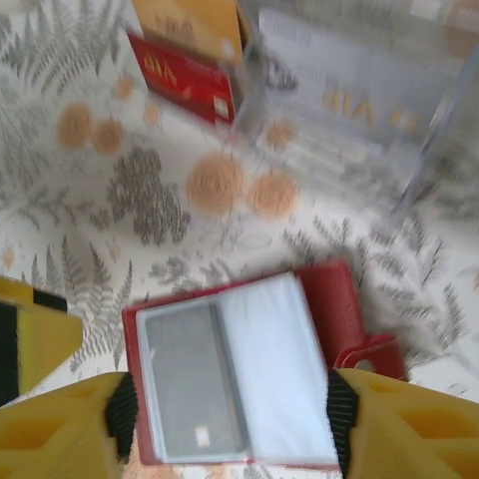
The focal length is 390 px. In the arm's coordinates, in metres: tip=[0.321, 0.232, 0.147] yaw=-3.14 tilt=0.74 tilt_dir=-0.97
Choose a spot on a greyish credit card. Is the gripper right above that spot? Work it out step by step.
Greyish credit card: at (190, 383)
Where the gripper would land: (335, 339)
Offset right in the picture ≈ -0.090 m
Offset up in the picture ≈ -0.029 m
Picture right, in the arm's axes = (cos(yaw), sin(yaw)) = (cos(-3.14), sin(-3.14)) = (-1.000, -0.002)
Picture up, in the arm's axes = (-sin(yaw), cos(yaw)) = (0.002, -1.000)
Move = offset right · picture right + offset up · picture up = -0.090 · (-1.000, -0.002) + (-0.029) · (0.002, -1.000) = (0.090, 0.029) m
Target = tip + move = (0.321, 0.232) + (0.090, 0.029) = (0.411, 0.261) m
Distance to move = √(0.090² + 0.029²) = 0.095 m
Lined up (within 0.02 m)? 0.095 ≥ 0.02, so no
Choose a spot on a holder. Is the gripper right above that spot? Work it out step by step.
Holder: at (344, 310)
Where the gripper would land: (335, 339)
Offset right in the picture ≈ 0.006 m
Offset up in the picture ≈ 0.014 m
Picture right, in the arm's axes = (cos(yaw), sin(yaw)) = (cos(-3.14), sin(-3.14)) = (-1.000, -0.002)
Picture up, in the arm's axes = (-sin(yaw), cos(yaw)) = (0.002, -1.000)
Move = offset right · picture right + offset up · picture up = 0.006 · (-1.000, -0.002) + 0.014 · (0.002, -1.000) = (-0.006, -0.014) m
Target = tip + move = (0.321, 0.232) + (-0.006, -0.014) = (0.315, 0.218) m
Distance to move = √((-0.006)² + (-0.014)²) = 0.015 m
Lined up (within 0.02 m)? 0.015 < 0.02, so yes
